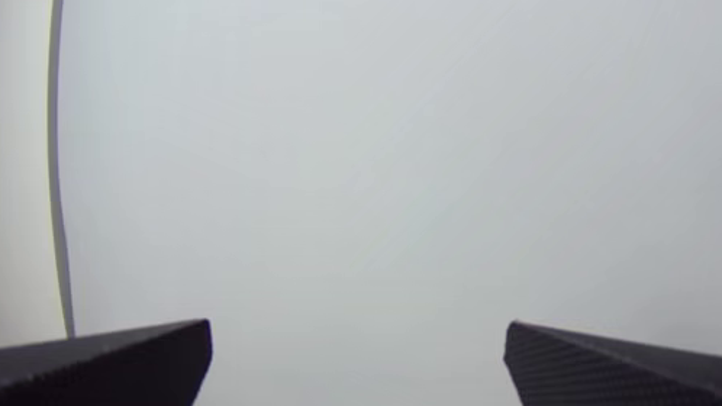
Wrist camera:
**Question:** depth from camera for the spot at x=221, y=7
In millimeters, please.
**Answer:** It's 568mm away.

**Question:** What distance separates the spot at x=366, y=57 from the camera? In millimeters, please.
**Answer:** The spot at x=366, y=57 sits about 534mm away.

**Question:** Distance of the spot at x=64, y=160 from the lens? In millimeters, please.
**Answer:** Close to 670mm.

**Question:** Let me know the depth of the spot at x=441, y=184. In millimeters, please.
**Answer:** 539mm or so.

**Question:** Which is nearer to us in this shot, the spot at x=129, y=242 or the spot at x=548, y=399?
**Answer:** The spot at x=548, y=399 is in front.

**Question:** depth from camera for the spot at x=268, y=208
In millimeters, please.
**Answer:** Looks like 594mm.

